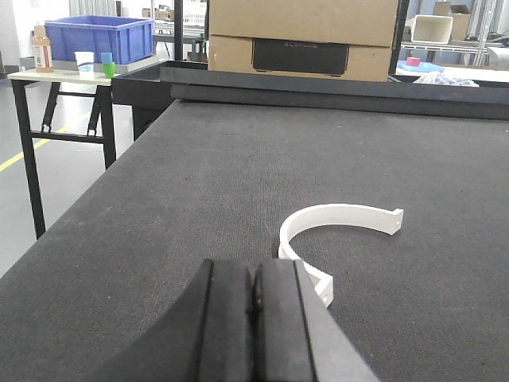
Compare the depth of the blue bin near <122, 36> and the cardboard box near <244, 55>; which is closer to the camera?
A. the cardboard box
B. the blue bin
A.
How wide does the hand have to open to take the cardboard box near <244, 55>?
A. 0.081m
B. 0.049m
A.
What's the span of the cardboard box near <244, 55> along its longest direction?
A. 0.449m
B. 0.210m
A.
